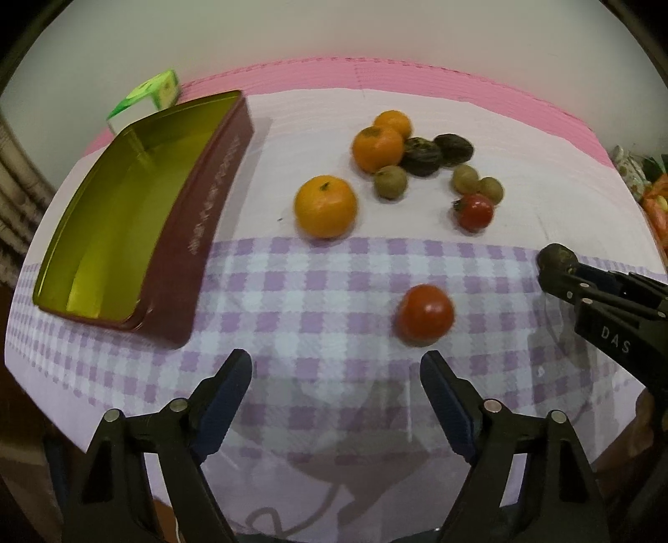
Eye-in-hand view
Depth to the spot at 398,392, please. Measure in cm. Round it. about 13 centimeters
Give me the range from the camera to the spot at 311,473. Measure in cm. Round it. about 11 centimeters
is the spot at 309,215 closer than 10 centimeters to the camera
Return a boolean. false
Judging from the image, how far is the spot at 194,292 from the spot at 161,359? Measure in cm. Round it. about 5 centimeters
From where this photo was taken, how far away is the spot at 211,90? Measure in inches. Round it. about 12 inches
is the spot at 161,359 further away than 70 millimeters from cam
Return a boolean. true
